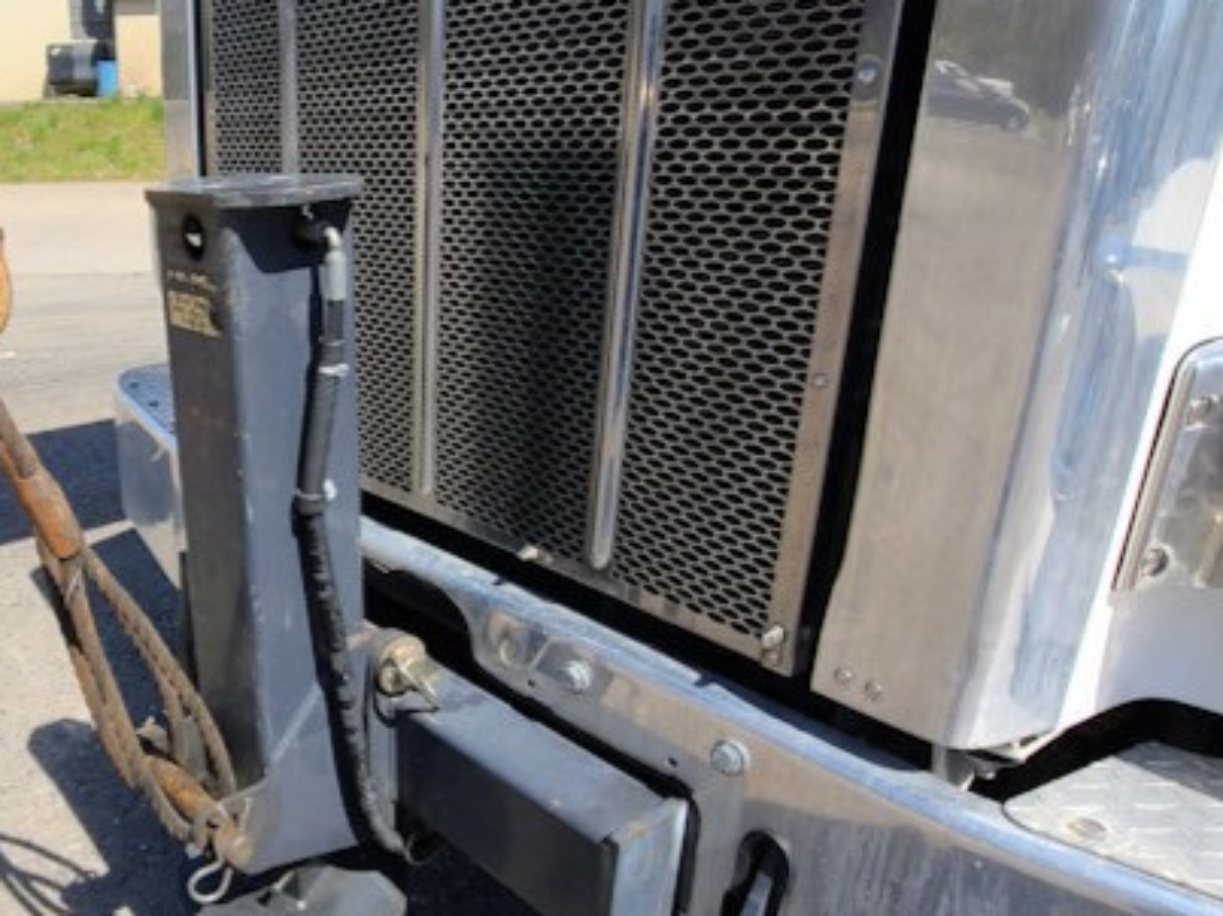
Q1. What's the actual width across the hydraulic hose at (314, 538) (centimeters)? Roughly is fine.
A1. Close to 3 cm.

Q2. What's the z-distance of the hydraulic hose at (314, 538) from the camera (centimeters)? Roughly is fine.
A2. The camera is 150 cm from the hydraulic hose at (314, 538).

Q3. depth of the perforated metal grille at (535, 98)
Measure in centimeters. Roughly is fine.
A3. Looks like 151 cm.

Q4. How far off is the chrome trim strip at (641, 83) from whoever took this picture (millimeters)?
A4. Looks like 1385 mm.

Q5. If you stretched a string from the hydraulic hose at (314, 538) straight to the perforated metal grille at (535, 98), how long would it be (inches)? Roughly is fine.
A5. My estimate is 21 in.

